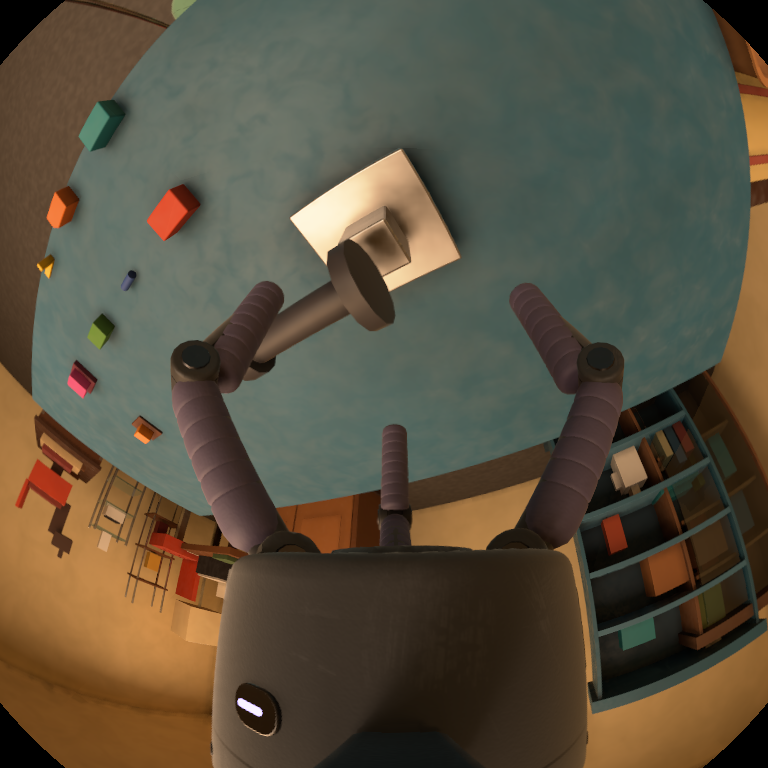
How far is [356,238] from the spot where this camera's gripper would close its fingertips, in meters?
0.09

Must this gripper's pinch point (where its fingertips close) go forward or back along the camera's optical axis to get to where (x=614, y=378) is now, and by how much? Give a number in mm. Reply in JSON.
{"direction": "back", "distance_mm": 69}

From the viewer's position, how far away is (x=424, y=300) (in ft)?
0.93

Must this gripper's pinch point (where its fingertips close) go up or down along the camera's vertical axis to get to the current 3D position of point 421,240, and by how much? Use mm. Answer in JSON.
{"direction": "up", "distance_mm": 95}

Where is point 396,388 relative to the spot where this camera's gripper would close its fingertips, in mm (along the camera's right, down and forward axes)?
(10, 21, 243)

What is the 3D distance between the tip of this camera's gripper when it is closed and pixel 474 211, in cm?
17.1

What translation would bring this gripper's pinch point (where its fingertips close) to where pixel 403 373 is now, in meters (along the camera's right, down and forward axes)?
(0.018, 0.003, 0.224)

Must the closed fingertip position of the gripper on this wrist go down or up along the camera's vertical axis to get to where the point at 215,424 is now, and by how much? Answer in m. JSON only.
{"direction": "down", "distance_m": 0.024}

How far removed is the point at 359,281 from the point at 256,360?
0.09 metres

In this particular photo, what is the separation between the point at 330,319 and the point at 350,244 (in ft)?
0.14

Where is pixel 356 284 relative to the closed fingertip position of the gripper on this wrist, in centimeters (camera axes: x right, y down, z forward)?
(-1.8, -3.0, 0.2)

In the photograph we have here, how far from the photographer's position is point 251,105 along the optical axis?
14.6 cm

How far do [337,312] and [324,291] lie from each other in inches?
0.53

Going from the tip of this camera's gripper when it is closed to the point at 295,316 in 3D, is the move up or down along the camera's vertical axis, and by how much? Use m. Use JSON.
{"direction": "up", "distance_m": 0.022}

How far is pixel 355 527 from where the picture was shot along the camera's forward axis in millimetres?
1934

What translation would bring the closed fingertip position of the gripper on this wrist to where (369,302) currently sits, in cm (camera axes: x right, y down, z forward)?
(-1.2, -2.3, 0.8)

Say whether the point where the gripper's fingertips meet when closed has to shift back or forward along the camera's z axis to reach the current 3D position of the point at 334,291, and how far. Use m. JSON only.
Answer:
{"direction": "forward", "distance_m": 0.020}

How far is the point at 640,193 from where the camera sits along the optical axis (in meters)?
0.17

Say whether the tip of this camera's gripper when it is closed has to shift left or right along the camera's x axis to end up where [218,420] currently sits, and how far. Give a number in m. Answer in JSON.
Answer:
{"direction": "left", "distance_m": 0.043}

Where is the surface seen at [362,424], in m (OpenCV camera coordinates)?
(-0.031, 0.058, 0.427)
